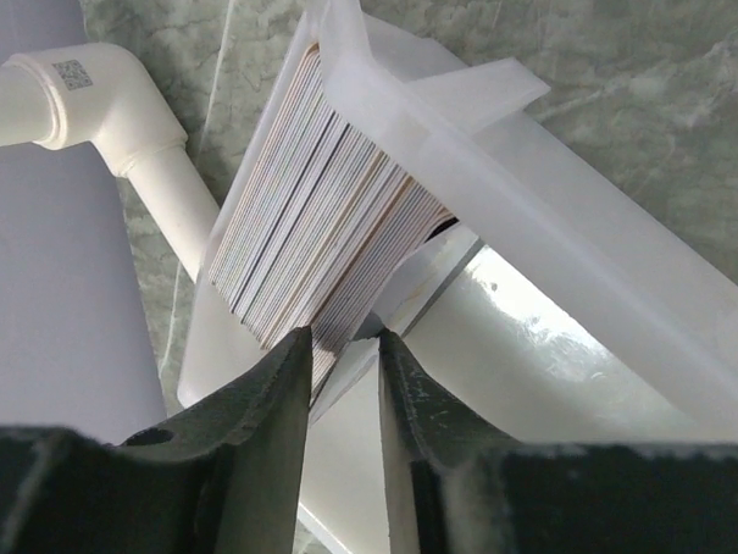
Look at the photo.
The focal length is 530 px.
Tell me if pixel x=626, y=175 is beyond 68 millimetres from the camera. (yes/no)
yes

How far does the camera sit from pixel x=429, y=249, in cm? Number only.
12.6

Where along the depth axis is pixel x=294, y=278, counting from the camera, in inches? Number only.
5.5

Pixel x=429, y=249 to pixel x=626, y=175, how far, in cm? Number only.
6.6

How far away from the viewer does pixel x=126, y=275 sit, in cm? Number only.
29.6

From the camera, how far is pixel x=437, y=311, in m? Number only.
0.196

